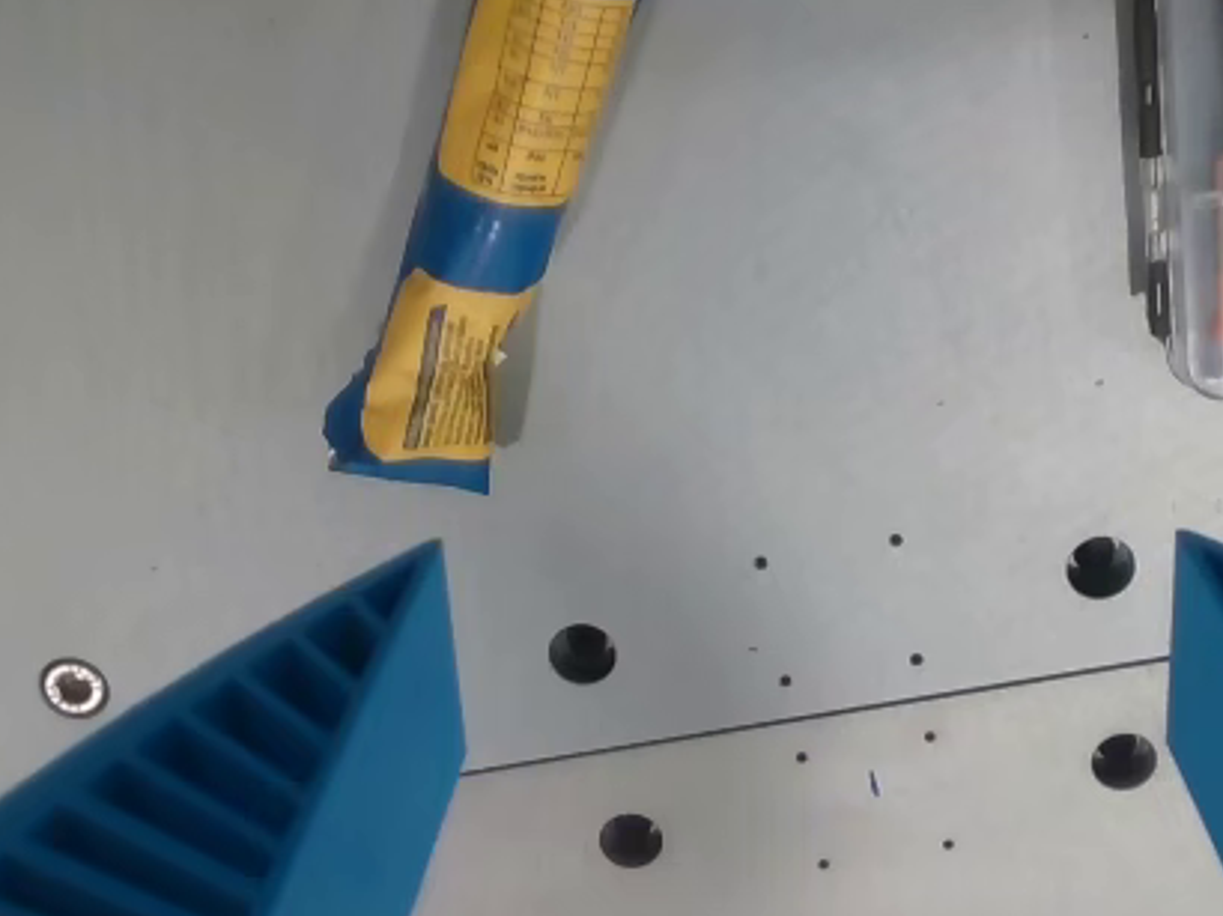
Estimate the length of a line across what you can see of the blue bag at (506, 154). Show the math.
Real size: about 3.1 cm
Edges: (443, 134), (579, 178)
Apparent size = sqrt((579 - 443)^2 + (178 - 134)^2) = 143 px
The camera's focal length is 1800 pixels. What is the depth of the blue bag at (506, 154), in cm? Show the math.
Depth = focal length * real size / apparent size = 1800 * 3.1 / 143 = 39.0 cm
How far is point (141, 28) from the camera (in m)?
0.415
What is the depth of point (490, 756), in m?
0.503
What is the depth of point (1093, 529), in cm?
47.8
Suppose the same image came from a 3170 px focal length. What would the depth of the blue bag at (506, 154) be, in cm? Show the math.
Depth = focal length * real size / apparent size = 3170 * 3.1 / 143 = 68.7 cm
